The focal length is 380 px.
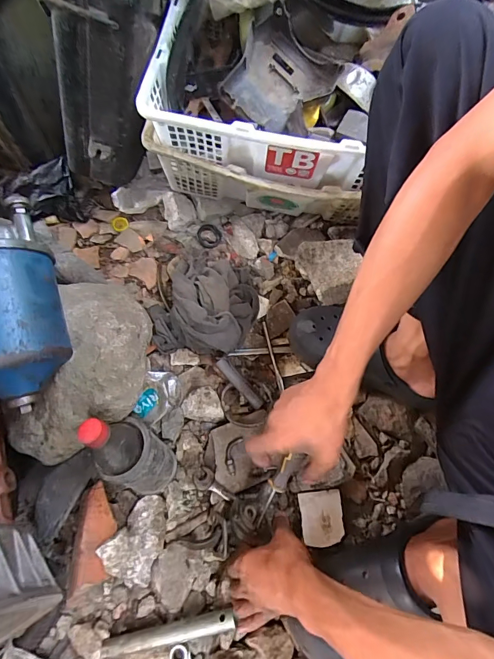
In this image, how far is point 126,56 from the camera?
50.2 cm

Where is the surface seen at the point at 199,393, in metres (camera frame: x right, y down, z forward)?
(-0.078, 0.104, 0.627)

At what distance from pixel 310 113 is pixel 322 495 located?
62.7 cm

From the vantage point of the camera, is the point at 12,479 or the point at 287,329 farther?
the point at 287,329

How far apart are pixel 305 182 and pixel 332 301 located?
8.38 inches

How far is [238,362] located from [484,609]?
0.44m

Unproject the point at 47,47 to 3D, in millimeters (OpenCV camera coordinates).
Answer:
(-339, -481, 615)

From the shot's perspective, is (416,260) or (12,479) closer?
(416,260)

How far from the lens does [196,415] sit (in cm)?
62.5

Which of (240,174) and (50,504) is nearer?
(50,504)

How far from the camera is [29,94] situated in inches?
24.65

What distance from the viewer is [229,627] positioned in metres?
0.48

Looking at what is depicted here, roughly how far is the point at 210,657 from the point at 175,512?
17.3 cm

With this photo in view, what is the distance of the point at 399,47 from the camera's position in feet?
1.17

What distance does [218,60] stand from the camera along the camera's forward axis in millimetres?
647

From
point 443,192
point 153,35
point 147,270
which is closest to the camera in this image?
point 443,192

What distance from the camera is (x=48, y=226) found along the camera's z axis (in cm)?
75.0

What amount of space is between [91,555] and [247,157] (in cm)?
61.8

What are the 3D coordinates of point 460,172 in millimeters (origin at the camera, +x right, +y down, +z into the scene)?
(173, -128, 295)

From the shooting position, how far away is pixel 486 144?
27.3 centimetres

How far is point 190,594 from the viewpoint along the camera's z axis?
0.54m

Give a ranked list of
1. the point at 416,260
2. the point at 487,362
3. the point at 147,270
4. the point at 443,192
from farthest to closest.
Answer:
1. the point at 147,270
2. the point at 487,362
3. the point at 416,260
4. the point at 443,192

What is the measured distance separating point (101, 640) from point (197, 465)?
0.24 m
